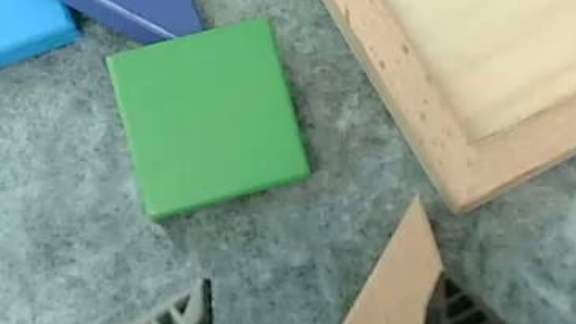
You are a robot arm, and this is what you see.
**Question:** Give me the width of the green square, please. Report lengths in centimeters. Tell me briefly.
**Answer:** I'd say 3.0 centimeters.

